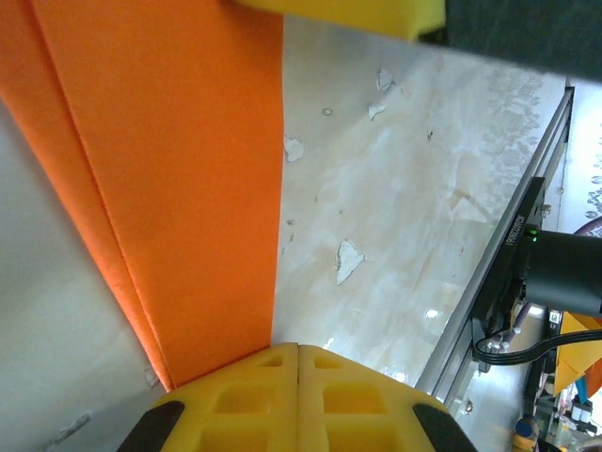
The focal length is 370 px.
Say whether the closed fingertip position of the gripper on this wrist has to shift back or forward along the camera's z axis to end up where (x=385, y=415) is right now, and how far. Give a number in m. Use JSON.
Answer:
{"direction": "back", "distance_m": 0.033}

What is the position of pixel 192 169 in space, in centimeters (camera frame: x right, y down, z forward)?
(-1.7, -1.0, 6.2)

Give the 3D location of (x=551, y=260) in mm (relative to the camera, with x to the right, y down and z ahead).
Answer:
(198, 24, 282)

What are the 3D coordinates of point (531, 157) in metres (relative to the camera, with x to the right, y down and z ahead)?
(0.217, -0.065, 0.335)

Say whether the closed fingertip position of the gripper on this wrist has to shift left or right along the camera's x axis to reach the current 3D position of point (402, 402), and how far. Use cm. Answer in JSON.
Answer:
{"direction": "right", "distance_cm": 1.8}

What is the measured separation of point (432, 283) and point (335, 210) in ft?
0.318

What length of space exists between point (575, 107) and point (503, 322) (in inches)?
15.07

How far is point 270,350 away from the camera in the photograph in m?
0.086

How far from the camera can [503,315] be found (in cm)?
28.2

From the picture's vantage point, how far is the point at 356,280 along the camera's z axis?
12.1 centimetres

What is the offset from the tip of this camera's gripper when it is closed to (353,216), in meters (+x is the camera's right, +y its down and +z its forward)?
(0.017, -0.038, 0.020)

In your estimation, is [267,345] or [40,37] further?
[267,345]

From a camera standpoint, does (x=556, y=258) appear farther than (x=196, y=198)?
Yes

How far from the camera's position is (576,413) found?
2.853 metres

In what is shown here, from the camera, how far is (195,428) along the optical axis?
0.058 m

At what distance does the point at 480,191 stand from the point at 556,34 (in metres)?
0.186

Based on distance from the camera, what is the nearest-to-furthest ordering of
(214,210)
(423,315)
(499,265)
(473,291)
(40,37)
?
(40,37), (214,210), (423,315), (473,291), (499,265)

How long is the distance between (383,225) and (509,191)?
0.673 feet

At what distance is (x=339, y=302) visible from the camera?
11.5cm

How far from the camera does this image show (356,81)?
104 mm

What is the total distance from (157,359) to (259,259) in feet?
0.088

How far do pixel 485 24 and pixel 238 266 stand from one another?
5.6cm

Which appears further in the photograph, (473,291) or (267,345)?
(473,291)

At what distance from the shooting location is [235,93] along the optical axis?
0.065 metres

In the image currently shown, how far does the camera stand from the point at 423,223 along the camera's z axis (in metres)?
0.158

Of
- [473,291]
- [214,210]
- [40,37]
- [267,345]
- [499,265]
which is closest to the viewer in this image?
[40,37]

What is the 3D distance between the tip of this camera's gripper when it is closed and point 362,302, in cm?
4.2
